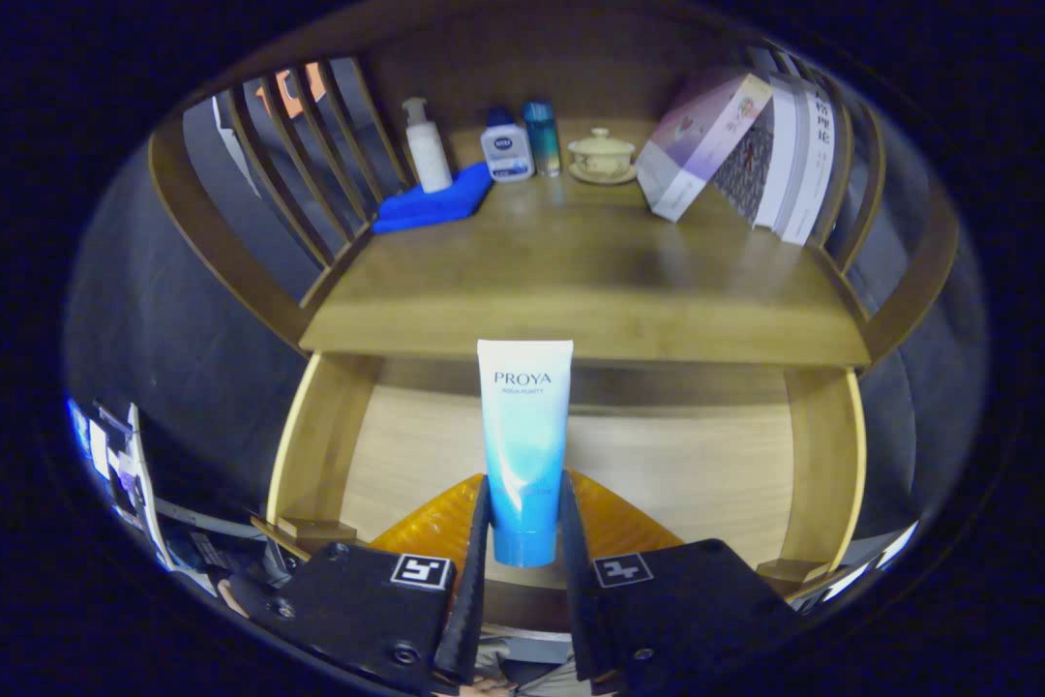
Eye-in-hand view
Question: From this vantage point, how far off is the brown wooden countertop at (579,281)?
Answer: 9.1 inches

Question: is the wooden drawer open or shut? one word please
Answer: open

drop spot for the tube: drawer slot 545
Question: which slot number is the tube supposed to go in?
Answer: the tube should go in slot 545.

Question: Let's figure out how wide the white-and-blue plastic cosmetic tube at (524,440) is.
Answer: 1.3 inches

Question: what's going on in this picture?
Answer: a gripper is holding a blue and white proya tube over a pulled-out wooden drawer, with bottles, a blue cloth, a lidded cup and some books on the wooden surface behind it.

